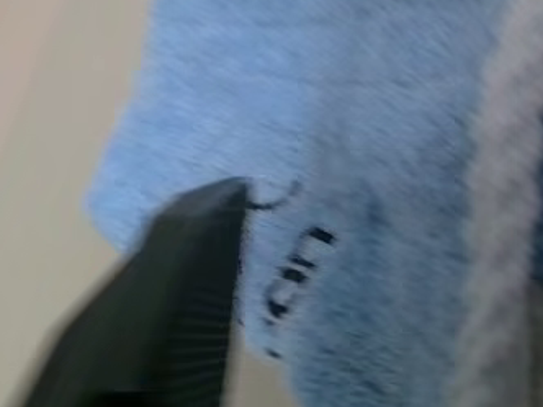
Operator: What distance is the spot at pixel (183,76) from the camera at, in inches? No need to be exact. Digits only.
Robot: 6
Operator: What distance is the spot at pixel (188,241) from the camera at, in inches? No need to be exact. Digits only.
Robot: 3
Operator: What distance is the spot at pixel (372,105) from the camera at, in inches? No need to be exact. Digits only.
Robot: 4
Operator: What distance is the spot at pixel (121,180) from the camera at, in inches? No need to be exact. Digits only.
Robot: 7
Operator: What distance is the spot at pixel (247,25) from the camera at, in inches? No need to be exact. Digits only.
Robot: 5
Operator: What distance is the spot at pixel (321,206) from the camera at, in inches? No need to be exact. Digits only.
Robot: 4
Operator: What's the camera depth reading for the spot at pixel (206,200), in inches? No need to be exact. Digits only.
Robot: 3
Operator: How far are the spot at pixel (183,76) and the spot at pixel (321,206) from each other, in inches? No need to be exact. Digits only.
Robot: 2
